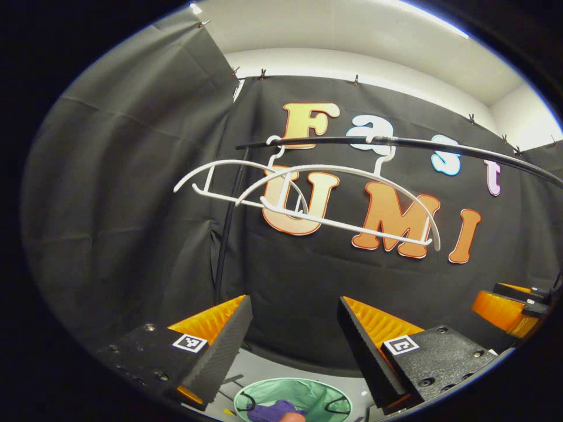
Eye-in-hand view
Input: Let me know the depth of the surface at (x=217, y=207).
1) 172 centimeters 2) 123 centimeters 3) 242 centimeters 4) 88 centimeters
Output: 4
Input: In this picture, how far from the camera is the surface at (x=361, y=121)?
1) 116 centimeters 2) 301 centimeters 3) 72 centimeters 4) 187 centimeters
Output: 3
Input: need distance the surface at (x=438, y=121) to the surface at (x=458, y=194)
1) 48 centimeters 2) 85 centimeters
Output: 1
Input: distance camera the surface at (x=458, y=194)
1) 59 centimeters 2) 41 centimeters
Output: 1
